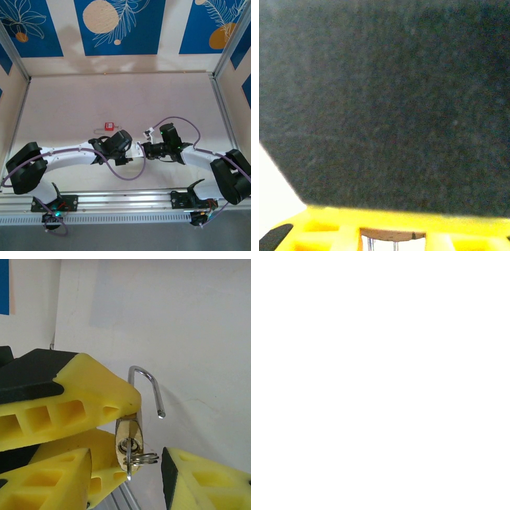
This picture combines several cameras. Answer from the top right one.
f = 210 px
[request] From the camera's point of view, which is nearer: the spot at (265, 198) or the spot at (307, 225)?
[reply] The spot at (307, 225).
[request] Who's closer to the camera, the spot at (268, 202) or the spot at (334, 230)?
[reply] The spot at (334, 230).
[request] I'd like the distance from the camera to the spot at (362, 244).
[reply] 0.066 m.
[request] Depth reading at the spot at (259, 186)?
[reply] 0.203 m.
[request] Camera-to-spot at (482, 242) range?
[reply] 0.057 m.
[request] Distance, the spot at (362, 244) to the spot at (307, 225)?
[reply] 0.018 m.
